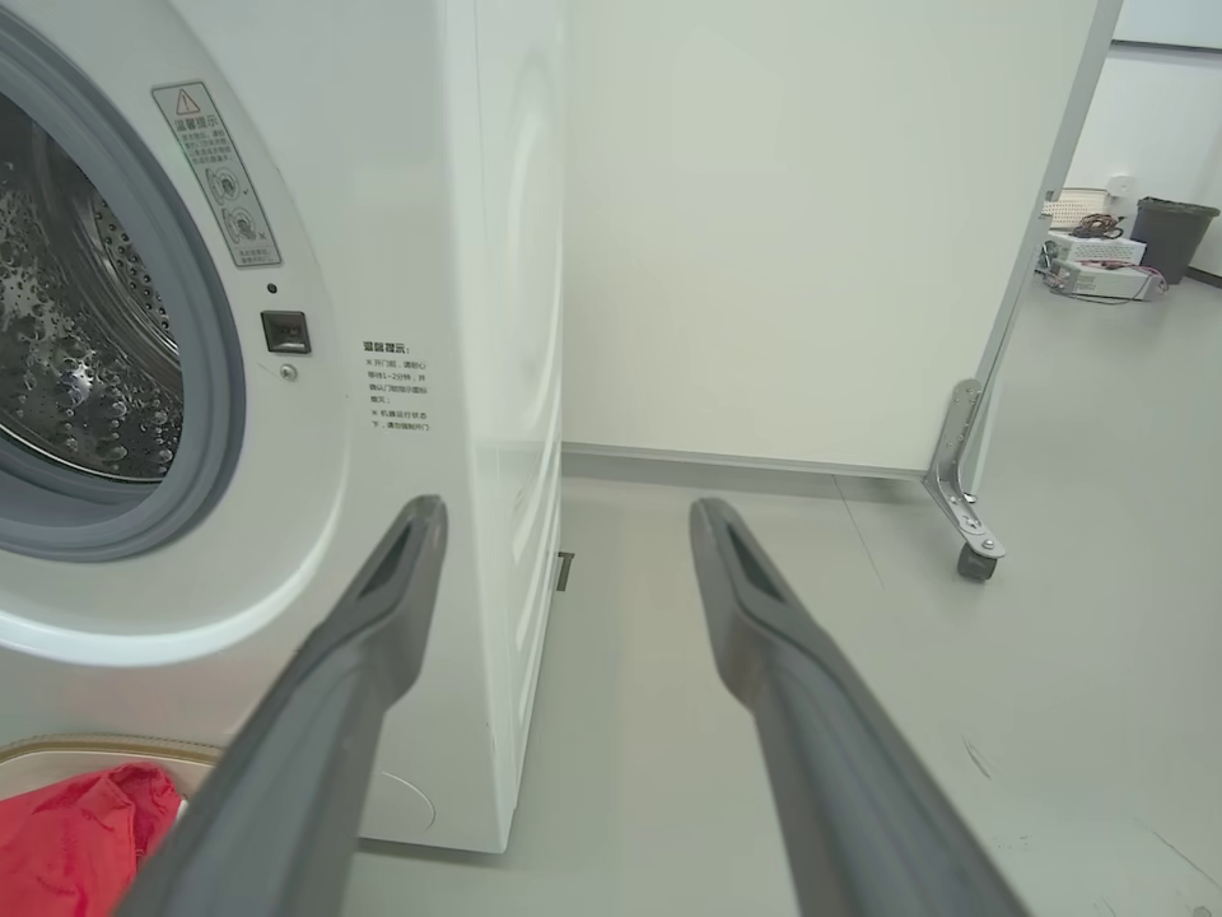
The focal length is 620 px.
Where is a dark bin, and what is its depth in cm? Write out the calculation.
Pixel: (1170, 227)
Endpoints: (1137, 215), (1197, 249)
Apparent size = sqrt((1197 - 1137)^2 + (249 - 215)^2) = 69 px
Actual size: about 27.0 cm
Depth = focal length * actual size / apparent size = 620 * 27.0 / 69 = 242.6 cm
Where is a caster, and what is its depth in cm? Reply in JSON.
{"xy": [978, 564], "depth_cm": 80.9}
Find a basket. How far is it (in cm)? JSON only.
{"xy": [27, 766], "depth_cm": 43.9}
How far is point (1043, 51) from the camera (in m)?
0.639
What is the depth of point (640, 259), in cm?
81.3
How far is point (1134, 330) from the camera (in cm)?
182.6
